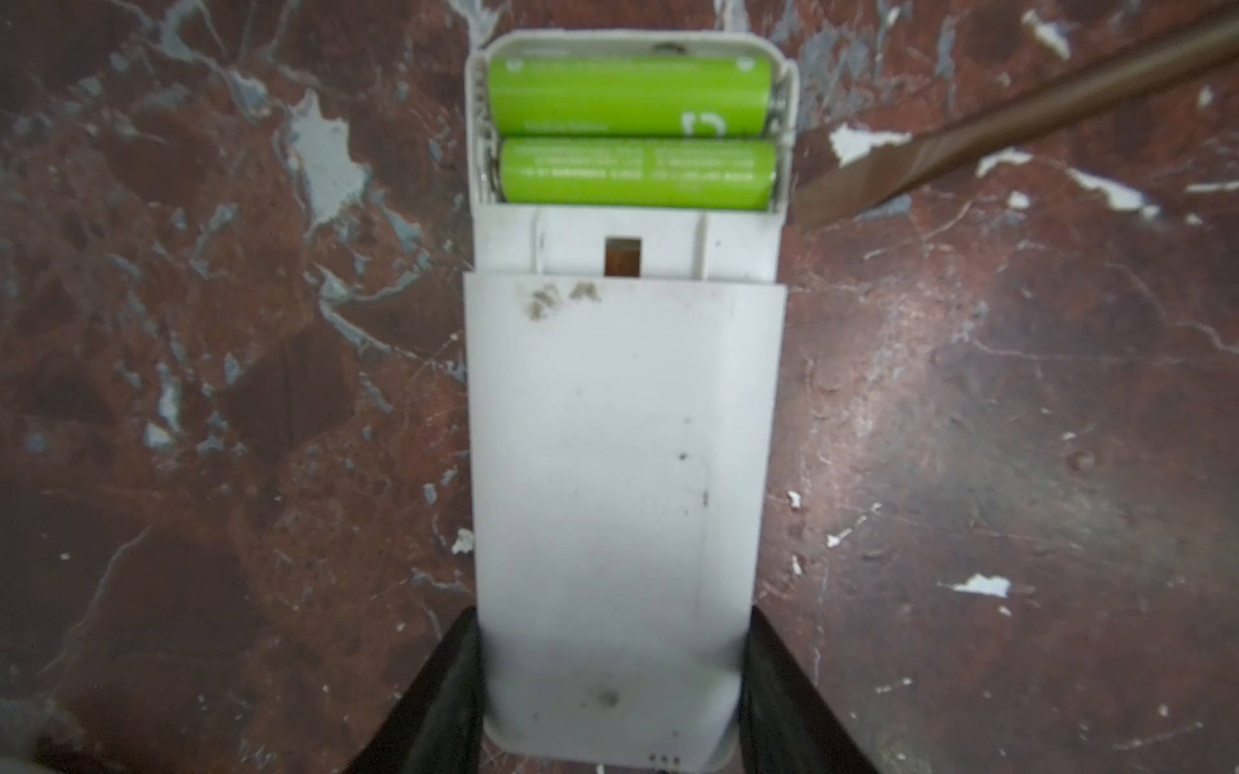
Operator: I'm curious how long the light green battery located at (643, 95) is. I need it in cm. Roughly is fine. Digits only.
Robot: 4
